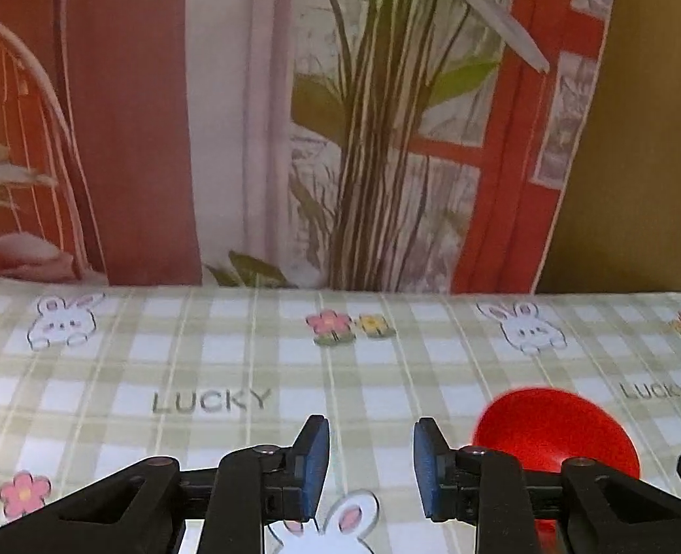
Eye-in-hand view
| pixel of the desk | x=130, y=367 |
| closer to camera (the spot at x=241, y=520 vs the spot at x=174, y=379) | The spot at x=241, y=520 |
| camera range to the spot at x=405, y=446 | 33 cm |
